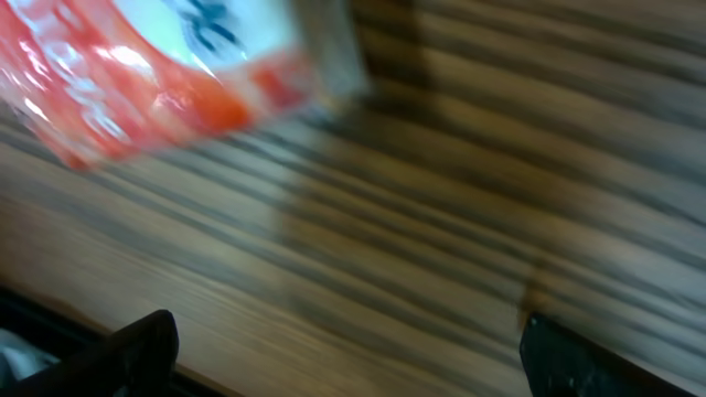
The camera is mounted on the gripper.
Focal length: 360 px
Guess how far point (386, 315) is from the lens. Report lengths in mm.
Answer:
approximately 113 millimeters
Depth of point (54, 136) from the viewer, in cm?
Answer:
approximately 7.6 centimeters
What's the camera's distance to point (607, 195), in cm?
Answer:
approximately 7.5 centimeters
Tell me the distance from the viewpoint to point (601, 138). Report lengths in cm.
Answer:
approximately 7.0 centimeters
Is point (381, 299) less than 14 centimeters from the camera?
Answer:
yep
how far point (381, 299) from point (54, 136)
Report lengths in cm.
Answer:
approximately 9.2 centimeters
